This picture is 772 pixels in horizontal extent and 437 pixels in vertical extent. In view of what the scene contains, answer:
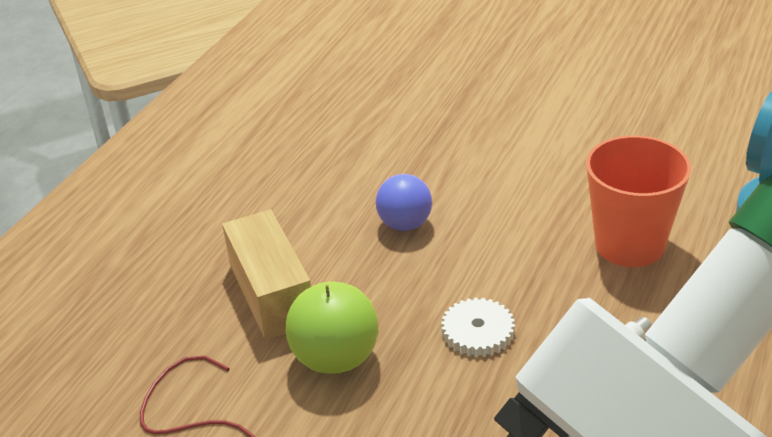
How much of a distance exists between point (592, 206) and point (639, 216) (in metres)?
0.047

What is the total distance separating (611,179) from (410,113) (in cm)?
26.1

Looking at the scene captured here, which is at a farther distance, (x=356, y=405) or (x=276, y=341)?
(x=276, y=341)

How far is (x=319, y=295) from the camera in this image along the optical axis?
0.801 meters

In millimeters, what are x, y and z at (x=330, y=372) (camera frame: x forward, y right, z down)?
(807, -42, 115)

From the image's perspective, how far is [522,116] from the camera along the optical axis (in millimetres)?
1087

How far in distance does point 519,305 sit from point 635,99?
0.329 metres

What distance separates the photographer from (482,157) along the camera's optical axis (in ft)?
3.395

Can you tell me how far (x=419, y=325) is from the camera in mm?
861

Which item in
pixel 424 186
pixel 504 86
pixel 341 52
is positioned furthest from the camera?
pixel 341 52

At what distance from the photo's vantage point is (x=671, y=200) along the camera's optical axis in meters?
0.851

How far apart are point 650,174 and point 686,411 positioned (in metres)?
0.397

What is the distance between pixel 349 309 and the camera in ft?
2.599

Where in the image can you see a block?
[265,269]

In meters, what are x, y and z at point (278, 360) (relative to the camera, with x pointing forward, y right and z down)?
(0.840, -0.084, 0.111)

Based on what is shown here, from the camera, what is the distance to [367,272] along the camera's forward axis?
915mm

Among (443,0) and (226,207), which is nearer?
(226,207)

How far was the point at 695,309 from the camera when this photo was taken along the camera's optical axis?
557 mm

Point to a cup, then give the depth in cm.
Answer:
(629, 215), 85.7 cm
